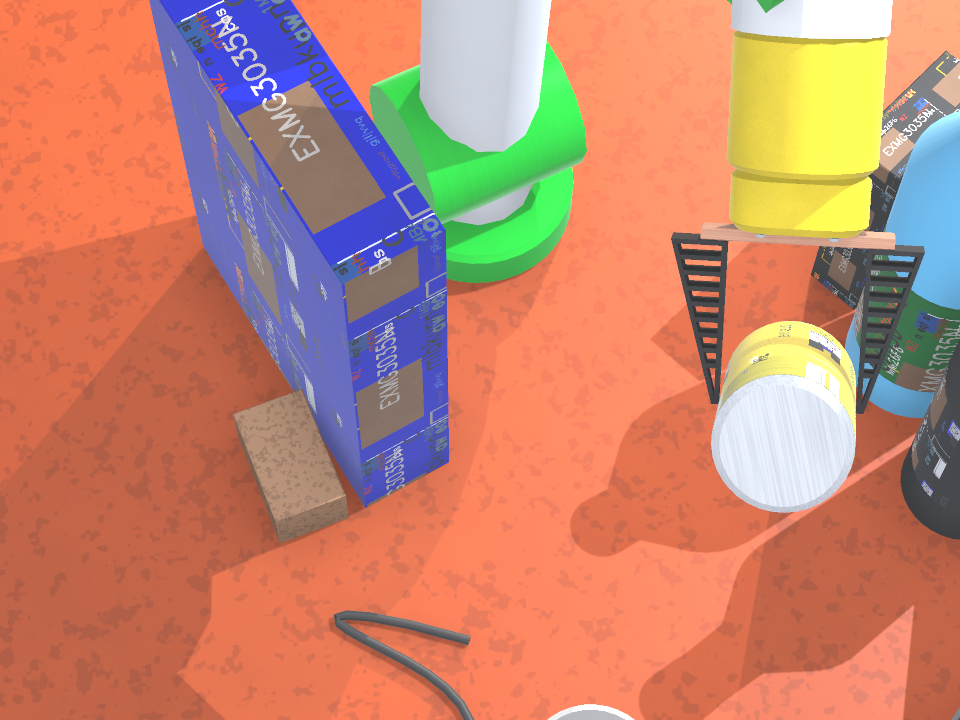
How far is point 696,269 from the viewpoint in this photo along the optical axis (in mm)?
1090

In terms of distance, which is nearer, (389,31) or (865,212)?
(865,212)

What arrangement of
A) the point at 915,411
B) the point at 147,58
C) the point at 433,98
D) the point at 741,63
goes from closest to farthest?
1. the point at 741,63
2. the point at 433,98
3. the point at 915,411
4. the point at 147,58

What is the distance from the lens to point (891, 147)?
52.72 inches

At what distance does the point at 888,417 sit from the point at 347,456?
1.143 ft

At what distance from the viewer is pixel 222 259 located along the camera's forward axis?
4.774ft

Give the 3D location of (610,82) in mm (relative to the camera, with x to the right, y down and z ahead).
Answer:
(89, -190, 1558)

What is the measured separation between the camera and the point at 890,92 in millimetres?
1556

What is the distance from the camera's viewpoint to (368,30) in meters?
1.575

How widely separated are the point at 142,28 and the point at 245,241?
0.973ft

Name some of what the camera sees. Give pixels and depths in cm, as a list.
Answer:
- can (786,418): 104.1 cm

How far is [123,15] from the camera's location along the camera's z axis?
62.15 inches

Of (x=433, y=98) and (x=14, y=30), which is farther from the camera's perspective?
(x=14, y=30)

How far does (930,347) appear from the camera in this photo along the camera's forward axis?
1.361 m

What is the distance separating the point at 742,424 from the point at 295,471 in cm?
42.1

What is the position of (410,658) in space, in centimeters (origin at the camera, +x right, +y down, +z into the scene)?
(-4.2, 18.1, 137.8)

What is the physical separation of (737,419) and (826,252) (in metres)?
0.436

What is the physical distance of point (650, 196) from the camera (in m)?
1.520
